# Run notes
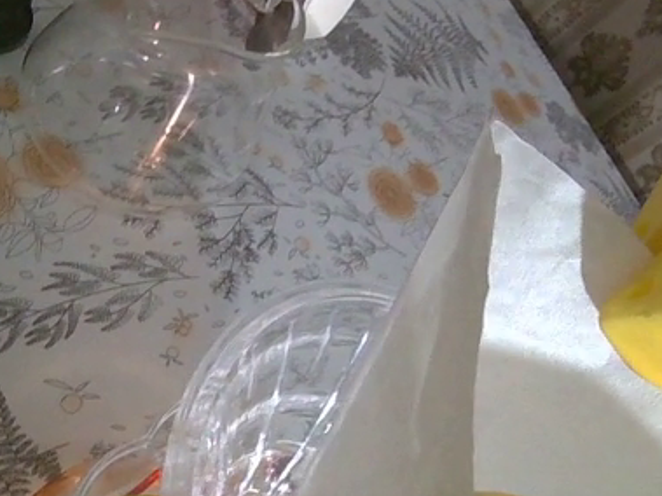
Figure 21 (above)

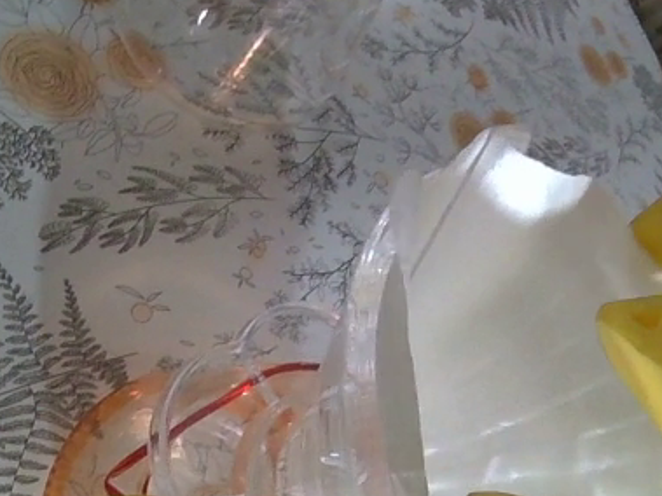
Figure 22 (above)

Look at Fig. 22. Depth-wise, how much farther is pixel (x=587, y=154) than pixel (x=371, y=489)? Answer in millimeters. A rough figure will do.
432 millimetres
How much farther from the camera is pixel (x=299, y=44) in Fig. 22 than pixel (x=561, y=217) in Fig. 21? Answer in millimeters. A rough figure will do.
251 millimetres
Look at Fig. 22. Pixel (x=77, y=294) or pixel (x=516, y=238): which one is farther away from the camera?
pixel (x=77, y=294)
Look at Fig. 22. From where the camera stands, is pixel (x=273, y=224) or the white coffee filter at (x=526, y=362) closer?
the white coffee filter at (x=526, y=362)
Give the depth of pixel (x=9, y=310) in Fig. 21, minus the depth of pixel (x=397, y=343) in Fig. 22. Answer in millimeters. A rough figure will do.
173 millimetres
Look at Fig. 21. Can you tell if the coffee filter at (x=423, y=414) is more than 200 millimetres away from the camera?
no
